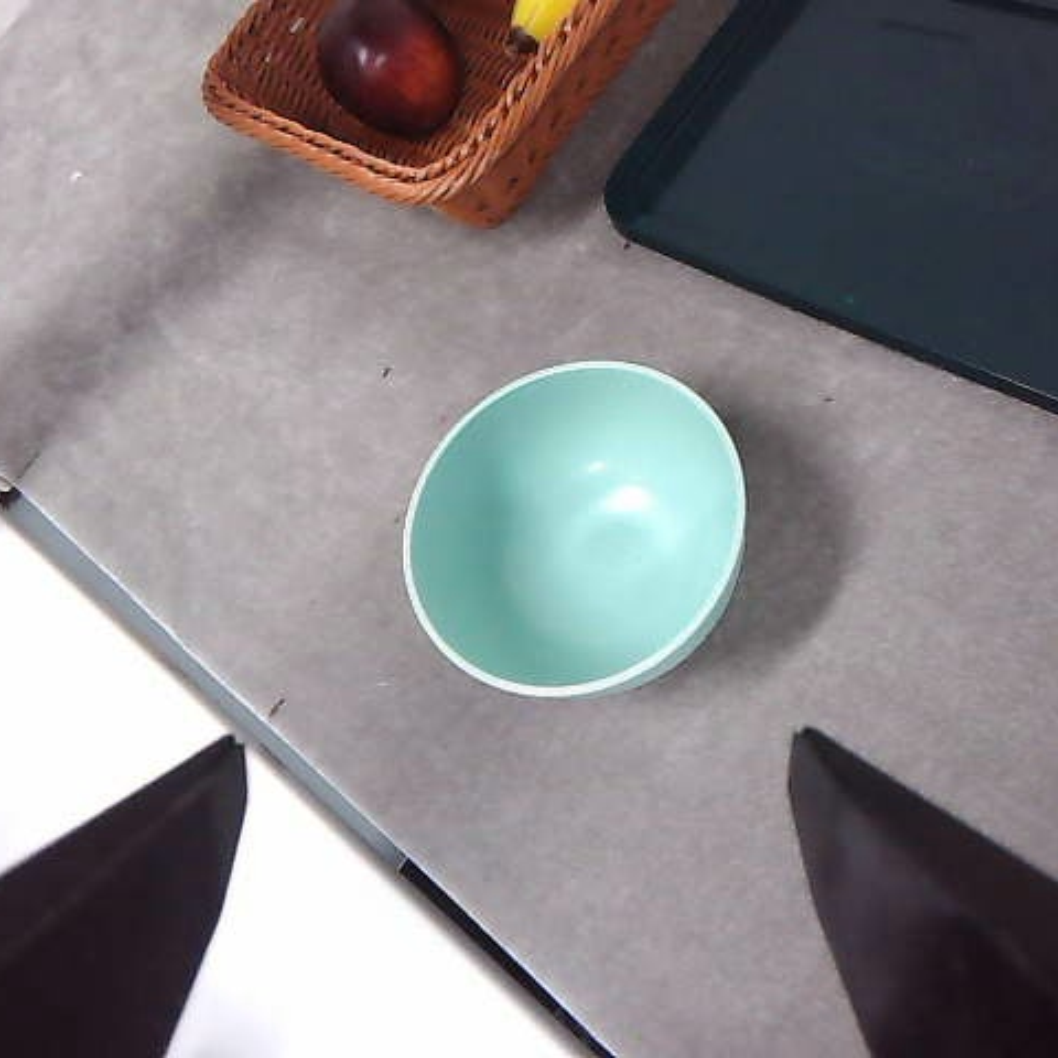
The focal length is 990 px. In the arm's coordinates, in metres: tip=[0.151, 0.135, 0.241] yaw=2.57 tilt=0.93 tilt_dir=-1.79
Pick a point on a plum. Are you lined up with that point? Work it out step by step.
Plum: pixel (386, 60)
Going straight down, the gripper lands at: (810, 935)
Offset right in the picture ~ -0.135 m
Offset up in the picture ~ 0.370 m
Picture right, in the arm's axes = (cos(yaw), sin(yaw)) = (cos(2.57), sin(2.57)) = (-0.841, 0.541)
Picture up, in the arm's axes = (-sin(yaw), cos(yaw)) = (-0.541, -0.841)
Move = offset right * picture right + offset up * picture up = -0.135 * (-0.841, 0.541) + 0.370 * (-0.541, -0.841) = (-0.087, -0.384) m
Goal = tip + move = (0.151, 0.135) + (-0.087, -0.384) = (0.064, -0.249) m
Length of the move = sqrt((-0.087)**2 + (-0.384)**2) = 0.394 m
Lined up (within 0.02 m)? 0.394 >= 0.02, so no
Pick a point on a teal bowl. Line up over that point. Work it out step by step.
Teal bowl: pixel (571, 530)
Going straight down, the gripper lands at: (810, 935)
Offset right in the picture ~ -0.068 m
Offset up in the picture ~ 0.141 m
Picture right, in the arm's axes = (cos(yaw), sin(yaw)) = (cos(2.57), sin(2.57)) = (-0.841, 0.541)
Picture up, in the arm's axes = (-sin(yaw), cos(yaw)) = (-0.541, -0.841)
Move = offset right * picture right + offset up * picture up = -0.068 * (-0.841, 0.541) + 0.141 * (-0.541, -0.841) = (-0.019, -0.155) m
Goal = tip + move = (0.151, 0.135) + (-0.019, -0.155) = (0.132, -0.020) m
Length of the move = sqrt((-0.019)**2 + (-0.155)**2) = 0.156 m
Lined up before moving (within 0.02 m)? 0.156 >= 0.02, so no
